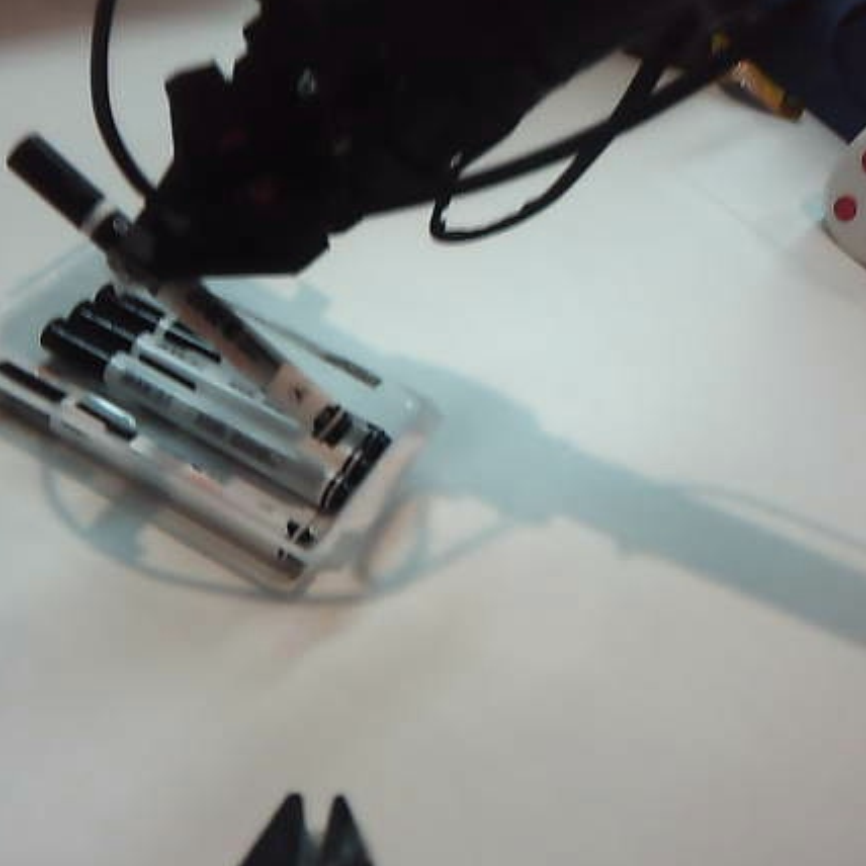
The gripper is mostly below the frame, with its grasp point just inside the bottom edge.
the marker near (85, 421) offset from the fingertips along pointing direction:
25.1 cm
side offset from the fingertips to the marker near (85, 421):
left 11.4 cm
